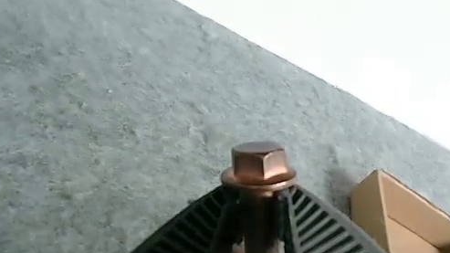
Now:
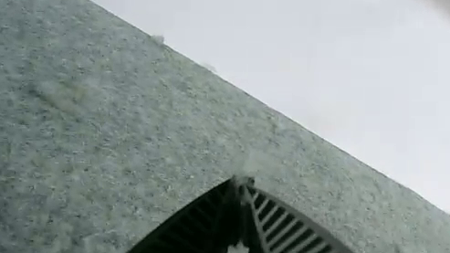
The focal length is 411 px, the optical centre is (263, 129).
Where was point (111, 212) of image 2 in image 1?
[16, 132]
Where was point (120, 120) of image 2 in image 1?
[20, 34]
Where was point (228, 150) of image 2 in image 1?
[153, 61]
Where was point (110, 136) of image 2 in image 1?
[10, 52]
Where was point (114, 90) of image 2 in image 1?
[11, 1]
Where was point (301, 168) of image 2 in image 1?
[235, 77]
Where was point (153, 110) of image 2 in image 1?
[61, 21]
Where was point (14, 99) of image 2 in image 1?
out of view
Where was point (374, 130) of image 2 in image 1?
[311, 34]
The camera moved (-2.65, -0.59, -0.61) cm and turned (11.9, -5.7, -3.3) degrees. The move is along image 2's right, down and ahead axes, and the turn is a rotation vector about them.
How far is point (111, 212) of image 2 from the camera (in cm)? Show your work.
In image 1: (16, 132)
Lens distortion: small
Without the rotation = (16, 132) rotated by (-11.9, 5.7, 3.3) degrees = (62, 204)
Shift in x = 62 − 111 = -49 px
Pixels from centre = 62 − 263 = -201 px
Depth = (focal length × move right − pixels from centre × move ahead) / shift = (411 × (-2.65) − (-201) × (-0.61)) / (-49) = (-1089.15 − 122.61) / (-49) = -1211.76 / (-49) = 24.7 cm
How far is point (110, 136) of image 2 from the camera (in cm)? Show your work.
In image 1: (10, 52)
Lens distortion: small
Without the rotation = (10, 52) rotated by (-11.9, 5.7, 3.3) degrees = (70, 128)
Shift in x = 70 − 110 = -40 px
Pixels from centre = 70 − 263 = -193 px
Depth = (focal length × move right − pixels from centre × move ahead) / shift = (411 × (-2.65) − (-193) × (-0.61)) / (-40) = (-1089.15 − 117.73) / (-40) = -1206.88 / (-40) = 30.2 cm
